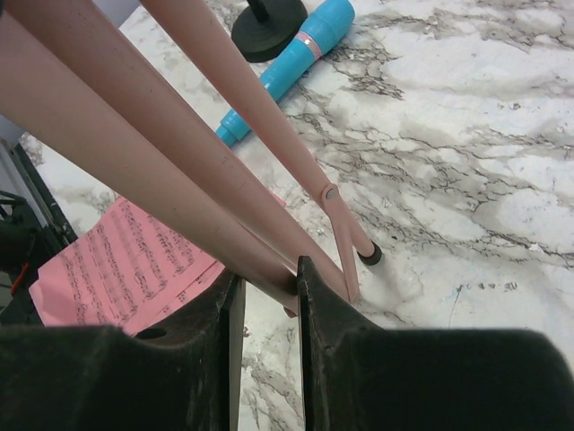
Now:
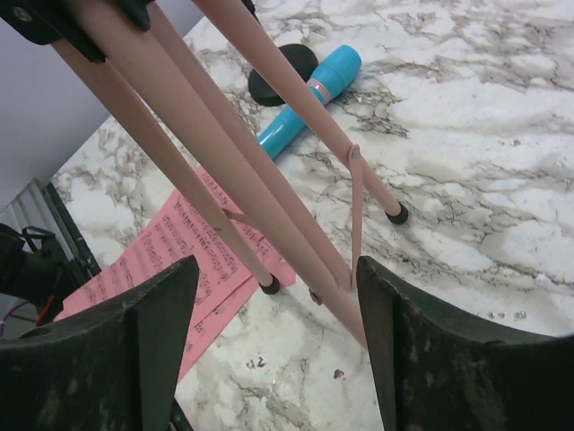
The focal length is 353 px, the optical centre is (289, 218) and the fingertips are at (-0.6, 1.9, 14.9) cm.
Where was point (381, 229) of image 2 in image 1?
[371, 196]
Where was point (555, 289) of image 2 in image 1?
[547, 260]
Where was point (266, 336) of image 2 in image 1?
[251, 306]
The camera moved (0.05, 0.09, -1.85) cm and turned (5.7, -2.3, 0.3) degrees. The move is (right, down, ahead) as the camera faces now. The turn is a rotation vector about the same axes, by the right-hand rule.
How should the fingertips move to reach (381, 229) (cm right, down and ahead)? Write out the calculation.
Same point in image 1: (371, 196)
Lens distortion: small
Corrected for the turn = (371, 196) rotated by (-5.7, 2.3, -0.3) degrees = (386, 231)
Parallax in x = 386 - 381 = 5 px, too small to triangulate
Depth ≈ 35.5 cm
Right of the camera = (x - centre x) × depth / focal length = (381 - 289) × 35.5 / 353 = 9.3 cm
Down from the camera = (y - centre y) × depth / focal length = (229 - 218) × 35.5 / 353 = 1.1 cm
Offset = (right, down, depth) - fingertips = (9.3, 1.1, 35.5) - (-0.6, 1.9, 14.9) = (9.9, -0.8, 20.6) cm
Between the fingers? no
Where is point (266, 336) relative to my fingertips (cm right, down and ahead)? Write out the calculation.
Same point in image 1: (251, 306)
Lens distortion: small
Corrected for the turn = (251, 306) rotated by (-5.7, 2.3, -0.3) degrees = (265, 344)
Parallax in y = 344 - 336 = 8 px, too small to triangulate
Depth ≈ 35.5 cm
Right of the camera = (x - centre x) × depth / focal length = (266 - 289) × 35.5 / 353 = -2.3 cm
Down from the camera = (y - centre y) × depth / focal length = (336 - 218) × 35.5 / 353 = 11.9 cm
Offset = (right, down, depth) - fingertips = (-2.3, 11.9, 35.5) - (-0.6, 1.9, 14.9) = (-1.7, 10.0, 20.6) cm
Between the fingers? no
